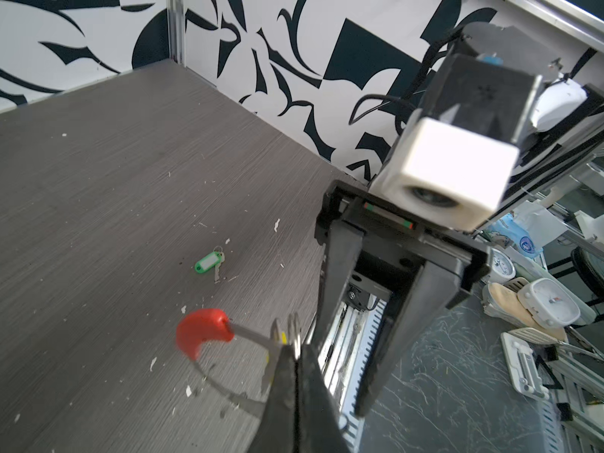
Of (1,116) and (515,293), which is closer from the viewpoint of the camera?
(1,116)

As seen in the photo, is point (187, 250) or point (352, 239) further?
point (187, 250)

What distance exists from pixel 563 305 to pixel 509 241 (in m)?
0.196

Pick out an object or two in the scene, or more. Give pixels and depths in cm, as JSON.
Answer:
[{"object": "green key", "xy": [210, 263], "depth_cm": 44.7}]

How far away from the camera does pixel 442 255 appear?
0.142 metres

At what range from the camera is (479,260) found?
14.7 centimetres

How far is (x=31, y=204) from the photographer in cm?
40.4

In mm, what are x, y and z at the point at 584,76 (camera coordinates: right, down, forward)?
(526, -261, 472)

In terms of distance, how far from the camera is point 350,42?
59.0 cm

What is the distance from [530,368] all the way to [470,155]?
690mm

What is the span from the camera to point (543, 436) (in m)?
0.485

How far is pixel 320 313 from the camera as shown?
0.137 m

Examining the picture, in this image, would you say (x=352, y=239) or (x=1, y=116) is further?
(x=1, y=116)

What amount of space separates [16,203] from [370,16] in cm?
74.5

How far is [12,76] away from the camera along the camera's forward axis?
0.485m

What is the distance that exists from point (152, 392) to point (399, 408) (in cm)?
37.2

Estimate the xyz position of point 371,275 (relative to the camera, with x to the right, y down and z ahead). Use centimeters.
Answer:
(4.9, 3.2, 18.3)

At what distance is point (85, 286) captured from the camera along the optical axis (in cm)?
37.0
